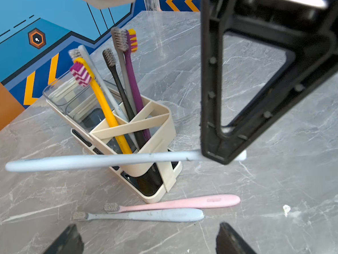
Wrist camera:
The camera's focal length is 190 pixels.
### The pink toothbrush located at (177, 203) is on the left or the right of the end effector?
Right.

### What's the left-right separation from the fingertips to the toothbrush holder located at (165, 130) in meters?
0.017 m to the right.

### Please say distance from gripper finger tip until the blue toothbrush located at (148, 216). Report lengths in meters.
0.177 m.

